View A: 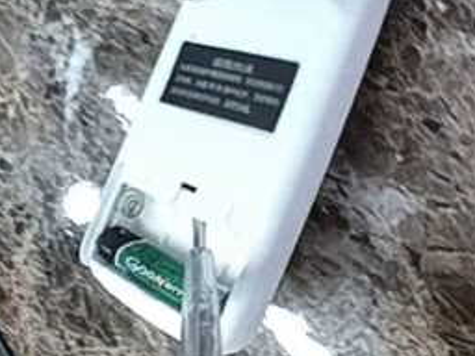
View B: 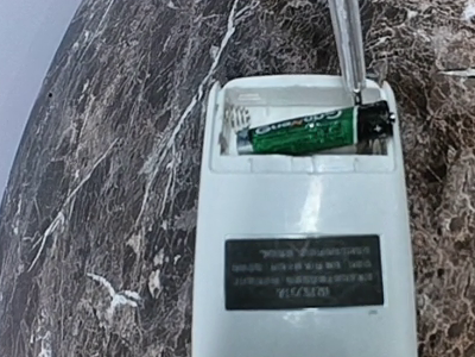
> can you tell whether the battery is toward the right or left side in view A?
Left.
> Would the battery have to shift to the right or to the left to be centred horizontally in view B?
Left.
